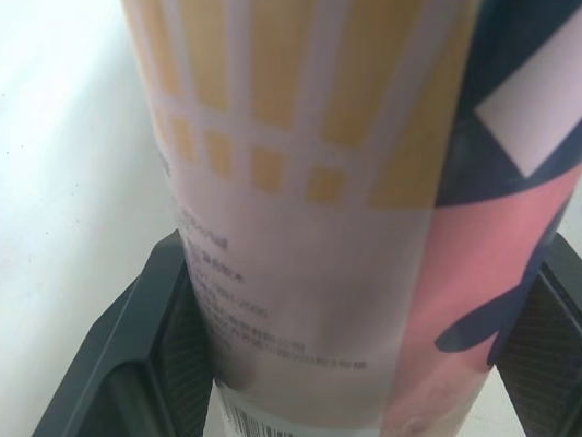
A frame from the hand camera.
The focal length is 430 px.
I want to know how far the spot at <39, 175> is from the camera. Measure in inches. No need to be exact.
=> approximately 7 inches
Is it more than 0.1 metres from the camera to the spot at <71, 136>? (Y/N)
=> Y
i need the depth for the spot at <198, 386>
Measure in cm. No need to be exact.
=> approximately 7 centimetres
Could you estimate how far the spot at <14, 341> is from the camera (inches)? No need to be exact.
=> approximately 5 inches
